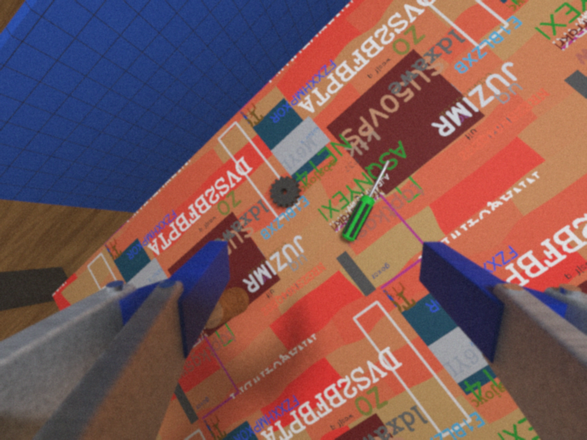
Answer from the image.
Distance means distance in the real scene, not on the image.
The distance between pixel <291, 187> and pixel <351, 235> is 113 mm.
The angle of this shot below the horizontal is 73 degrees.
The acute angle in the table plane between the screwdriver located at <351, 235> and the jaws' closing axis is 62 degrees.
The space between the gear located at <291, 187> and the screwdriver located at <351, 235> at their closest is 80 mm.
